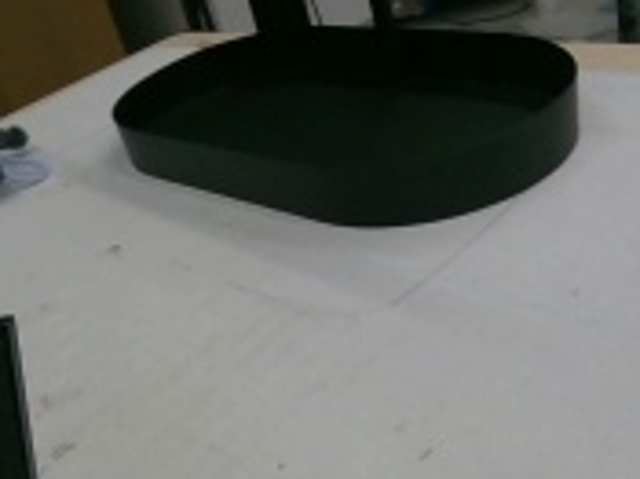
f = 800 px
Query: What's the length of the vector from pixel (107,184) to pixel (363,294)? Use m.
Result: 0.227
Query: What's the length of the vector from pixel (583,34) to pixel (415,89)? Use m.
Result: 2.045
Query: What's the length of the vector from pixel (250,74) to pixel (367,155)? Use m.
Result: 0.182
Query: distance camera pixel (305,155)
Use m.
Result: 0.432
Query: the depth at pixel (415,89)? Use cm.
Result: 47.3
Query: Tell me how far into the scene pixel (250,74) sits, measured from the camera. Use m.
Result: 0.564
